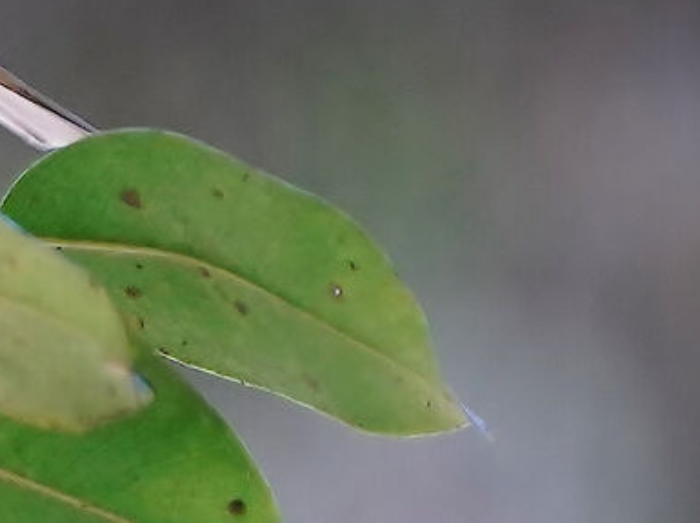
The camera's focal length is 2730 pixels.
> Give the depth of the green leaf at (242, 276) relative to the camera. Roughly is fine. Reply in plain English.
Roughly 307mm.
